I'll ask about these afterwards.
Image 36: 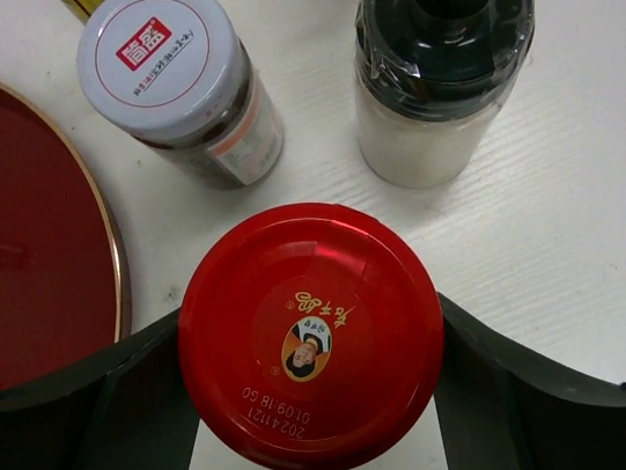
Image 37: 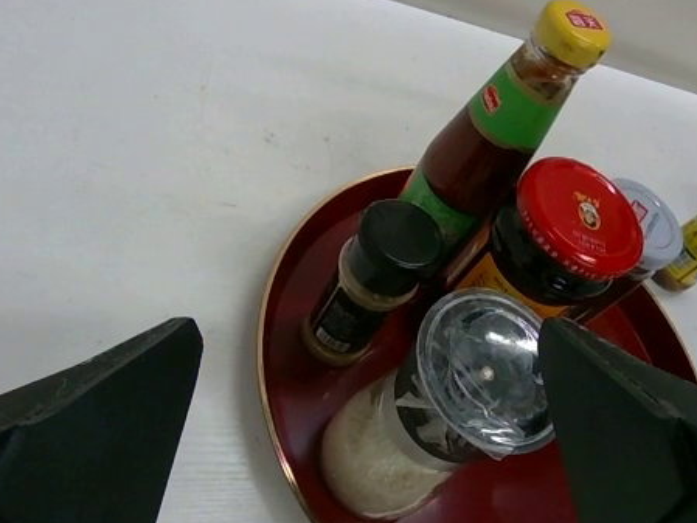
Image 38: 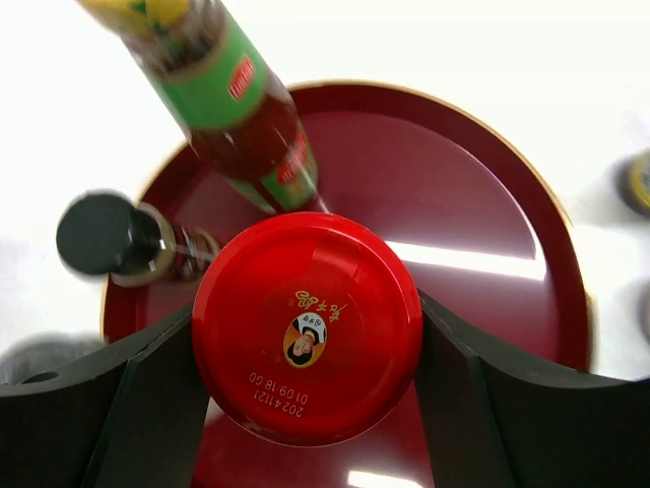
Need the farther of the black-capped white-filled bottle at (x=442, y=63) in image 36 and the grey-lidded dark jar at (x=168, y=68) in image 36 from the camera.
grey-lidded dark jar
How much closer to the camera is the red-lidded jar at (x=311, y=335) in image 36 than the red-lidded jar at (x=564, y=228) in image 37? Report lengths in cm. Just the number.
15.3
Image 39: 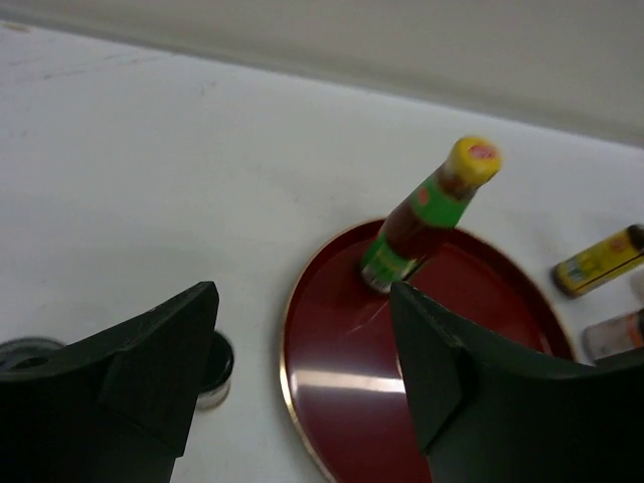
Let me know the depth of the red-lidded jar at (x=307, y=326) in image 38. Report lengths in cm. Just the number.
10.6
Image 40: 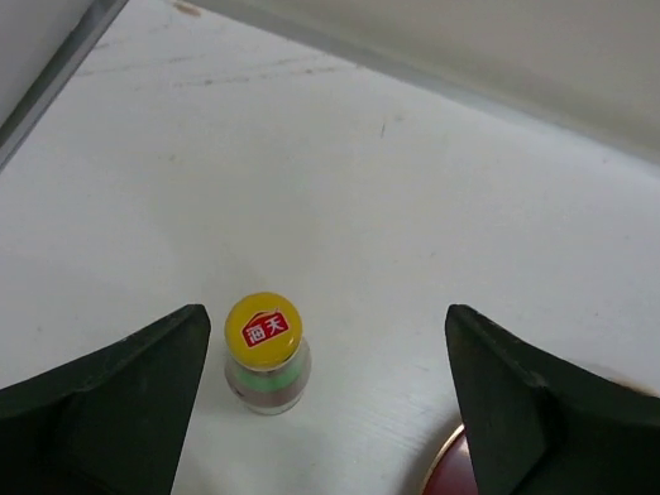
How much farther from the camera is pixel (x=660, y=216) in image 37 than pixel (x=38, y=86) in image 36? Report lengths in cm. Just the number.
7.1
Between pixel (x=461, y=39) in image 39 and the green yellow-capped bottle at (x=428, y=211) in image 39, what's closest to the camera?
green yellow-capped bottle at (x=428, y=211) in image 39
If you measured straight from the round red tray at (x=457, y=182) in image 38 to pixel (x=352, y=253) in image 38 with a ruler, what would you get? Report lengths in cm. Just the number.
18.3
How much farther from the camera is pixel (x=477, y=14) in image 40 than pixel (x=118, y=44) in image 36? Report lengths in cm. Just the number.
26.1
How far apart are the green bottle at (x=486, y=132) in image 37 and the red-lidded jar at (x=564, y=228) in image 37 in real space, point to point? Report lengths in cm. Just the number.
6.2
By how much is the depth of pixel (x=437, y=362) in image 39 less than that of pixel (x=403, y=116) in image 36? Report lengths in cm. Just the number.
7.4
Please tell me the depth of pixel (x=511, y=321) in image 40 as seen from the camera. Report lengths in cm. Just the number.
42.1
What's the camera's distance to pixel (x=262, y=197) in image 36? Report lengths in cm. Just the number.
25.8
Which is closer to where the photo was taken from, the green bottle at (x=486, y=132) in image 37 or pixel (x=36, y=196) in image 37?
green bottle at (x=486, y=132) in image 37
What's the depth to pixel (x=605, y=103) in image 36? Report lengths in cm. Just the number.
24.1
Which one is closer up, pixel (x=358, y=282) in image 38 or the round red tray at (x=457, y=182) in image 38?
pixel (x=358, y=282) in image 38
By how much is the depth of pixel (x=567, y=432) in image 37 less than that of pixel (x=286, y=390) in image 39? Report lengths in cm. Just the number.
19.5
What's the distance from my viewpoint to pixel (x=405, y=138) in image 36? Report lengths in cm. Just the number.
18.2
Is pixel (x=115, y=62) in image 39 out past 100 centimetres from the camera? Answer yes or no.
no
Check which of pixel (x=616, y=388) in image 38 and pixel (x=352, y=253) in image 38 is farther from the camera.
pixel (x=352, y=253) in image 38
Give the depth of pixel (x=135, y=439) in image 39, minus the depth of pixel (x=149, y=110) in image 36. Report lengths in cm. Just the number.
-8.7
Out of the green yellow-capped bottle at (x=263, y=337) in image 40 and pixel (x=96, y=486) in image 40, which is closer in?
pixel (x=96, y=486) in image 40
